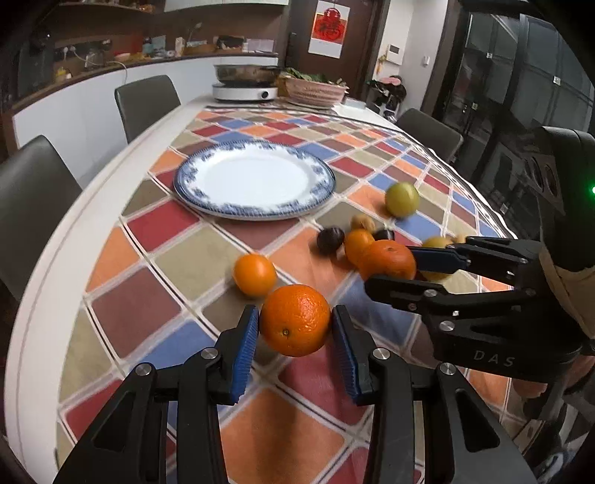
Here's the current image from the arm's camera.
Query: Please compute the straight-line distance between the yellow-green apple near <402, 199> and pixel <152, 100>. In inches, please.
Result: 36.6 in
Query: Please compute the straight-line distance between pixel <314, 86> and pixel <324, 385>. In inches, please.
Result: 31.7 in
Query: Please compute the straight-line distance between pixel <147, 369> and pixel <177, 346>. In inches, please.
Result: 3.3 in
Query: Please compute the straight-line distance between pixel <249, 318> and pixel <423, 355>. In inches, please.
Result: 5.9 in
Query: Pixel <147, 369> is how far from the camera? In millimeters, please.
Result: 63 mm
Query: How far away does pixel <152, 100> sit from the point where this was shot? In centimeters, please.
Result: 60.9 cm
